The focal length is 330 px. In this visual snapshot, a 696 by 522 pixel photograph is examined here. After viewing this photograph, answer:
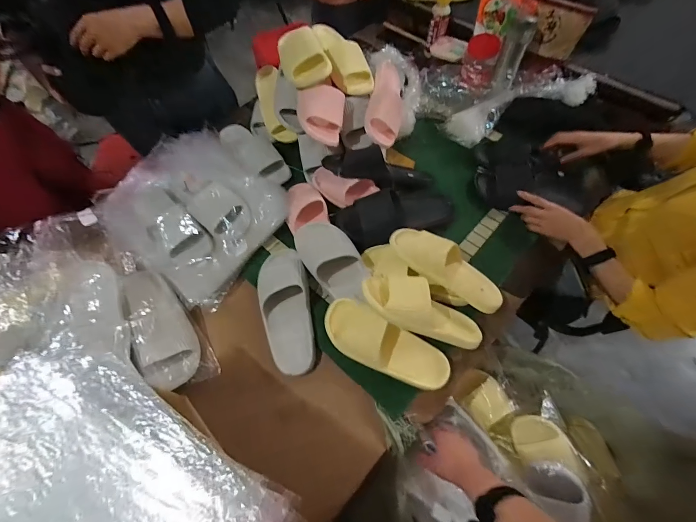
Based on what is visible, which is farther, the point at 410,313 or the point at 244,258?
the point at 244,258

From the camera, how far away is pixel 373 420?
0.630 metres

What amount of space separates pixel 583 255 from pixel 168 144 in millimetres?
1099

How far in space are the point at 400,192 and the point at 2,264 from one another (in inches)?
35.99

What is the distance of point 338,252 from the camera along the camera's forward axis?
0.758 meters

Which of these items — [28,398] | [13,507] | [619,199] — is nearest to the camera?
[13,507]

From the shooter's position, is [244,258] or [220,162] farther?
[220,162]

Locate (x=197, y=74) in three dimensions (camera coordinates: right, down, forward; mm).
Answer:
(-424, -525, 936)

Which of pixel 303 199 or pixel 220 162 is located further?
pixel 220 162

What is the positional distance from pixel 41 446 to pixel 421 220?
79.2 centimetres

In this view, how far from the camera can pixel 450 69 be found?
3.527 feet

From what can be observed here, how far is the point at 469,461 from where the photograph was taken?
0.565 m

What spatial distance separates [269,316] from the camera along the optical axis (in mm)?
703

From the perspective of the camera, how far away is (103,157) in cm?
127.5

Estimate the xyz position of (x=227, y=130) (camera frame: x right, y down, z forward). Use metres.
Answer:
(-0.360, -0.390, 0.997)

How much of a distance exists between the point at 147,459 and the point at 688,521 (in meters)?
1.023

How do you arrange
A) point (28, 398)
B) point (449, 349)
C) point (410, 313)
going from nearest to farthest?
point (28, 398) < point (410, 313) < point (449, 349)

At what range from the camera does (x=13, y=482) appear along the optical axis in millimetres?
366

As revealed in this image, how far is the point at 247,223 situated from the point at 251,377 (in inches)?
13.84

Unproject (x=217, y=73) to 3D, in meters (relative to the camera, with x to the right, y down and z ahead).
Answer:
(-0.392, -0.565, 1.003)

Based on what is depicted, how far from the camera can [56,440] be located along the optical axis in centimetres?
38.3

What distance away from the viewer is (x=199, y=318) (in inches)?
29.58

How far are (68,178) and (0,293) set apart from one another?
2.309ft
